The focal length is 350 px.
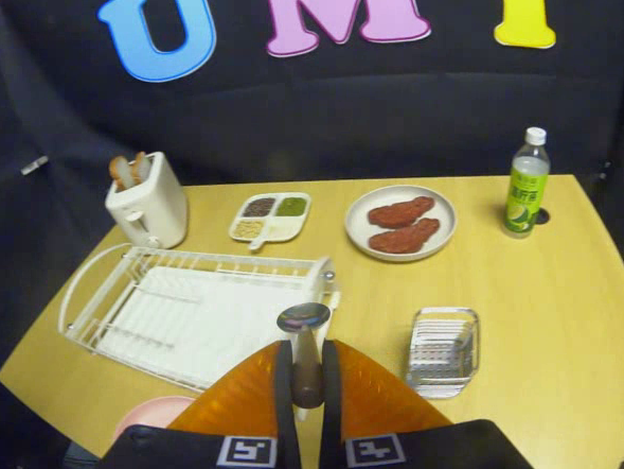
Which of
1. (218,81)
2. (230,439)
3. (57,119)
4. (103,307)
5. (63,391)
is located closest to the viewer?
(230,439)

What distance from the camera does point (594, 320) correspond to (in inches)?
14.79

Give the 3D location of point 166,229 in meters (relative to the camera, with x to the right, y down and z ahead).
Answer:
(-0.296, -0.007, 0.667)

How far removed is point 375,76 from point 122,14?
0.64 meters

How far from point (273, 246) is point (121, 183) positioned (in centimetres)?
35.6

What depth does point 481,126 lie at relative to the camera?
26.95 inches

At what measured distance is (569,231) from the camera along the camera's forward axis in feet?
1.70

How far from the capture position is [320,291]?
0.50m

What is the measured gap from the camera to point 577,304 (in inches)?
16.09

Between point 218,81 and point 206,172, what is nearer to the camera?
point 218,81

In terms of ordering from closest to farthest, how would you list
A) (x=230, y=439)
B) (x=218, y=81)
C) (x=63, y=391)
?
(x=230, y=439)
(x=63, y=391)
(x=218, y=81)

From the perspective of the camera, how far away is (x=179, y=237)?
0.70 m

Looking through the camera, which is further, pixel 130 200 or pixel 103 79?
pixel 103 79

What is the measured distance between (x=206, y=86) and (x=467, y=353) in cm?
78.9

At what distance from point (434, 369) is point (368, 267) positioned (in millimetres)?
234

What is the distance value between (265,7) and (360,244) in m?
0.57

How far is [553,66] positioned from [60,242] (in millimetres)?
1522

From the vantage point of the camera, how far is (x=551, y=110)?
62.0 centimetres

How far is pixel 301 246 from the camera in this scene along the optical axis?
2.094ft

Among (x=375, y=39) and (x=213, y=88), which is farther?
(x=213, y=88)

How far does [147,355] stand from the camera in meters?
0.48

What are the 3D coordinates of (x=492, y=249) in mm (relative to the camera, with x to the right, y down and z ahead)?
(307, 35, 538)

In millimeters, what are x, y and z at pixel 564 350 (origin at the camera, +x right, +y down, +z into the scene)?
(347, 194, 362)
